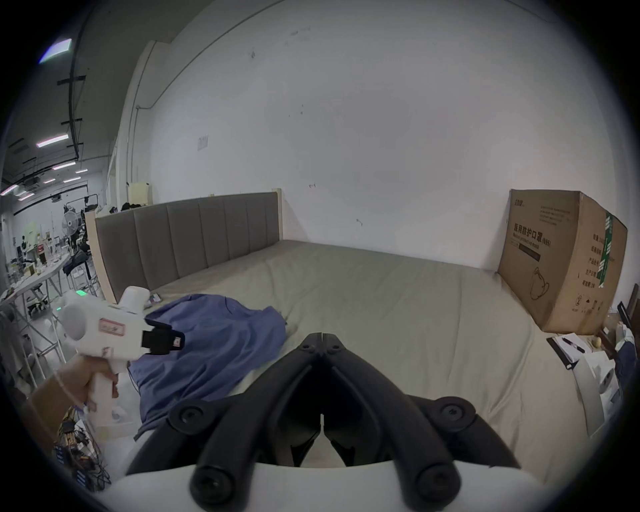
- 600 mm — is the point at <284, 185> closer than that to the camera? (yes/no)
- no
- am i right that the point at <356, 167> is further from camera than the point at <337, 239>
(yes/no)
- no
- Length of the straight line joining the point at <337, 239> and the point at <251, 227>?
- ~559 mm
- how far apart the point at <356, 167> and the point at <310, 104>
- They're about 576 mm apart.
